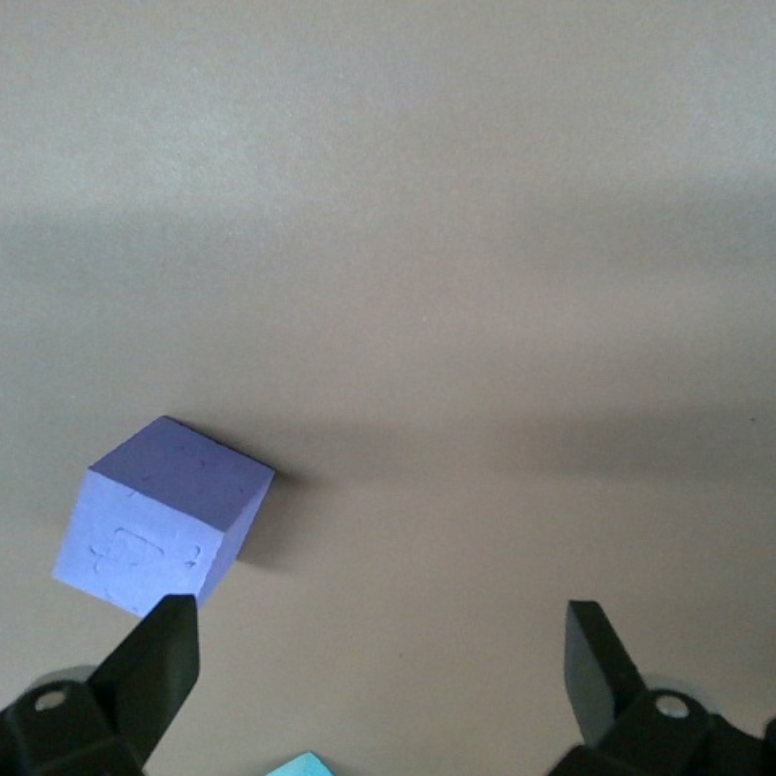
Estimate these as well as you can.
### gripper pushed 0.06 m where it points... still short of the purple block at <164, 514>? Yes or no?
yes

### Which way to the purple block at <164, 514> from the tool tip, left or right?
left

